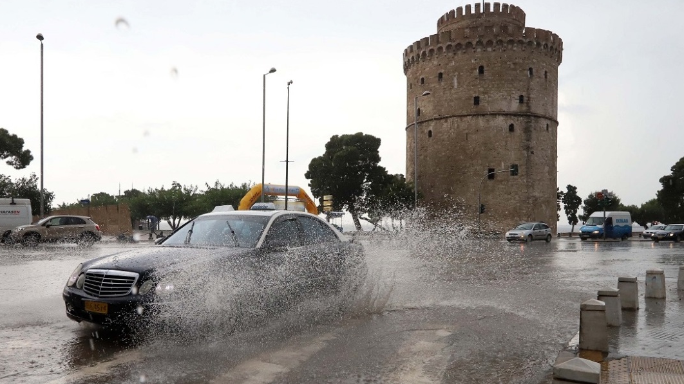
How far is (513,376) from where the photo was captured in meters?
4.86

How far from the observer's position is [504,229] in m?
51.0

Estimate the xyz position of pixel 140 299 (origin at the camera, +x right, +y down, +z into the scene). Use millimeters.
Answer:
(-1968, 1048, 5582)

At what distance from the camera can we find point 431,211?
55.4m

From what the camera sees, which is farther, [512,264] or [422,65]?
[422,65]

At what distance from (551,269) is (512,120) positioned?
125 feet

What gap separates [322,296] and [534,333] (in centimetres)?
260

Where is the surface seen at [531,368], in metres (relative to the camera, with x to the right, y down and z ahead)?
(1.69, 1.58, 5.11)

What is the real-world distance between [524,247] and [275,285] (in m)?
24.7

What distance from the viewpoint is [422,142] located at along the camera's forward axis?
55.3m

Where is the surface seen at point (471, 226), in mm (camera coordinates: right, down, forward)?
(11711, 3136, 51609)

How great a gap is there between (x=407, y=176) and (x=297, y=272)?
52.5 m

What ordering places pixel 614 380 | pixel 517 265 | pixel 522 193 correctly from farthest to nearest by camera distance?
1. pixel 522 193
2. pixel 517 265
3. pixel 614 380

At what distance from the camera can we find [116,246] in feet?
81.7

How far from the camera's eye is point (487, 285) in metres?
11.3

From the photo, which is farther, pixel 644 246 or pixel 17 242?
pixel 644 246

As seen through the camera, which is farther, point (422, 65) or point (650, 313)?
point (422, 65)

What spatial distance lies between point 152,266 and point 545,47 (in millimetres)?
52768

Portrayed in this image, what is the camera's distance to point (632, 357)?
5401mm

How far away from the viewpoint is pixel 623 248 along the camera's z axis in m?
28.8

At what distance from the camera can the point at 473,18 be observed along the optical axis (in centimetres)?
5323

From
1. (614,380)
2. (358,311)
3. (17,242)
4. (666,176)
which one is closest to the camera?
(614,380)

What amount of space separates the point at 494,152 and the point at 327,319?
46.8 meters
